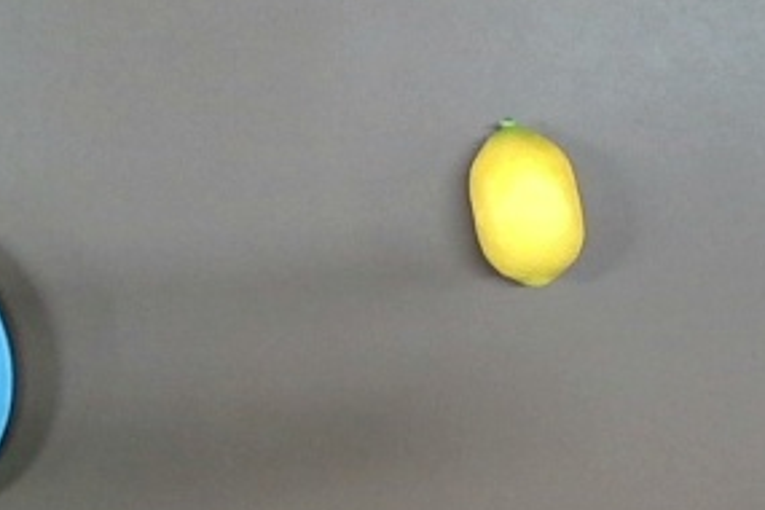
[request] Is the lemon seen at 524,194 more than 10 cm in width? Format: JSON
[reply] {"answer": false}
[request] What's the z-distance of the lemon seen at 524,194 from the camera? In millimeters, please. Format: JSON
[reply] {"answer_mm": 554}
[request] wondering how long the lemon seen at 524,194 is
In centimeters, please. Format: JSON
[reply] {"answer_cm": 9.1}
